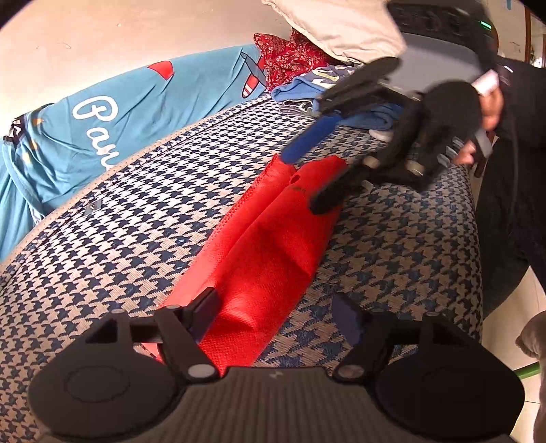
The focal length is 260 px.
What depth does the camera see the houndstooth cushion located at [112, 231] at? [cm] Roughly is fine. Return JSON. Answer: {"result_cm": 25}
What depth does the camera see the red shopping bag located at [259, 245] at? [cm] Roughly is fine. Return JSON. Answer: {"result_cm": 15}
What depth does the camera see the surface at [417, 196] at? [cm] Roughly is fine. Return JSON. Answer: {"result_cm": 29}
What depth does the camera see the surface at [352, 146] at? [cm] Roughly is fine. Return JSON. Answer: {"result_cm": 39}
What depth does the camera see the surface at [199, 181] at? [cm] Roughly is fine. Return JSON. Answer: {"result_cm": 32}
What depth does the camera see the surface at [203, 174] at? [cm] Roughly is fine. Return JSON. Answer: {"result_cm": 33}
